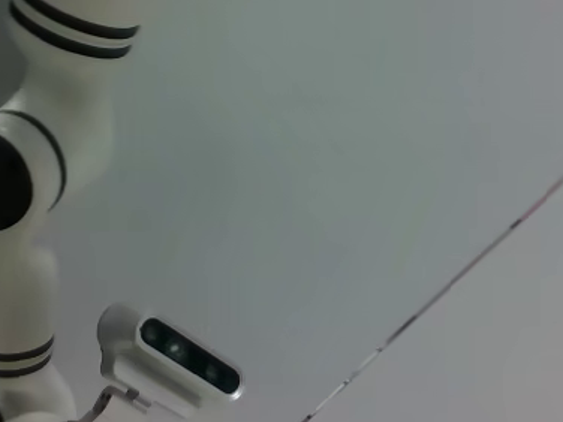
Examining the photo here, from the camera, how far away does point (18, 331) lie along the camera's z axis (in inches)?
22.59

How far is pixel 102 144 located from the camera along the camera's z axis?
53.9 centimetres

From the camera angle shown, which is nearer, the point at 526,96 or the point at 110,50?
the point at 110,50

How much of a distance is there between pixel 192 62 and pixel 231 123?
72 mm

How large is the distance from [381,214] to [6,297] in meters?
0.40

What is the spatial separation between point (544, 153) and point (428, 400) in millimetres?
254

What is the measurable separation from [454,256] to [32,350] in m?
0.41

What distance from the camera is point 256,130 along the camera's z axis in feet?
2.87

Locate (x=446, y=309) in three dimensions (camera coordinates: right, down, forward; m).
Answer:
(0.154, 0.091, 0.853)

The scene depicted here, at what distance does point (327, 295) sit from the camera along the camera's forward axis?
2.875ft

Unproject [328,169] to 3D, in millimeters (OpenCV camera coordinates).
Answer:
(45, -39, 864)

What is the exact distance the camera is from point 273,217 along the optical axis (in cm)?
88.0

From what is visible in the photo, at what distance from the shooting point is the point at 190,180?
89.3 cm

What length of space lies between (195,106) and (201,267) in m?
0.16

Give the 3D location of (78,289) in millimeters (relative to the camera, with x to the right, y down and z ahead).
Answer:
(-207, 80, 930)

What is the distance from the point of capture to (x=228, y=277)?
35.24 inches

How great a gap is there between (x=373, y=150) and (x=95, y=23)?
1.383 ft

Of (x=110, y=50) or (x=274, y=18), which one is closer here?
(x=110, y=50)

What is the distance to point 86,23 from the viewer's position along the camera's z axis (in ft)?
1.56

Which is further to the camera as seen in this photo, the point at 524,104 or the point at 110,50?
the point at 524,104

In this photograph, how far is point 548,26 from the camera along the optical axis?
2.650 feet
